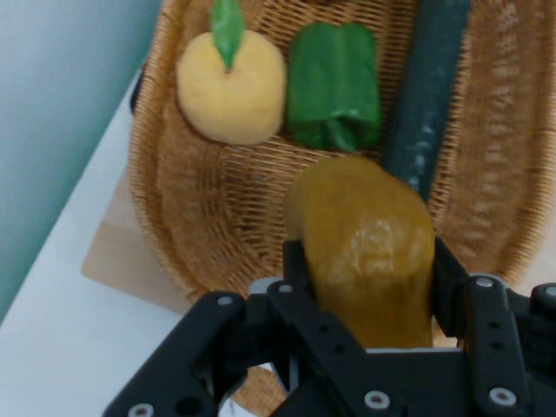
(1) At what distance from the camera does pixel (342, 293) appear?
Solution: 164 millimeters
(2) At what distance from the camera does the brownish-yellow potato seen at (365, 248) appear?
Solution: 167 millimeters
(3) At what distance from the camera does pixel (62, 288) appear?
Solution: 425 millimeters
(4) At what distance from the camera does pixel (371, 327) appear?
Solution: 167 millimeters
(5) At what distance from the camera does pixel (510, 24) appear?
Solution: 390 millimeters
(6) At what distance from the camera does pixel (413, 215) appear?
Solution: 175 millimeters
